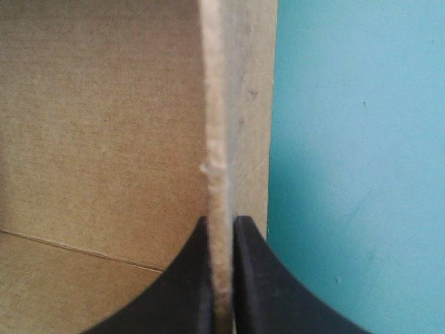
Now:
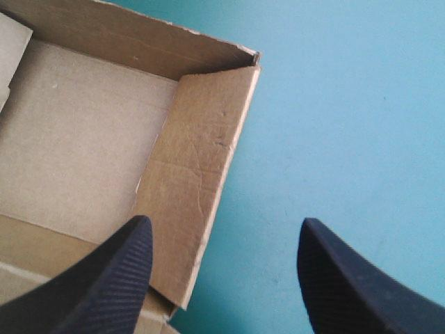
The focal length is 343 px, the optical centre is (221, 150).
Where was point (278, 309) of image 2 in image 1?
hidden
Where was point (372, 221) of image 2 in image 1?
[355, 234]
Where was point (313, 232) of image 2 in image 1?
on the gripper
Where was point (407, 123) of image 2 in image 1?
[389, 130]
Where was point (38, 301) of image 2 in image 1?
on the gripper
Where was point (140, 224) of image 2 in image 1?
on the gripper
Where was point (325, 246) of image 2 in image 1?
on the gripper
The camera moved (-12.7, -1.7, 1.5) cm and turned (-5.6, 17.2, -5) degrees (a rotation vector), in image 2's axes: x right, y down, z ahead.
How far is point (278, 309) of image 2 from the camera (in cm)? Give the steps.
In image 1: hidden, so can't triangulate
Depth by eye ~ 31.4 cm
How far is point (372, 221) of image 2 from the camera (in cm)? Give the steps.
In image 1: (355, 234)
Lens distortion: small
Without the rotation = (355, 234) rotated by (5.6, -17.2, 5) degrees = (239, 201)
Disparity in x = 239 - 372 = -133 px
Pixels from centre = 239 - 221 = 18 px
Depth = (focal length * move right - pixels from centre * move ahead) / disparity = (343 * (-12.7) - 18 * 1.5) / (-133) = (-4356.1 - 27) / (-133) = -4383.1 / (-133) = 33.0 cm
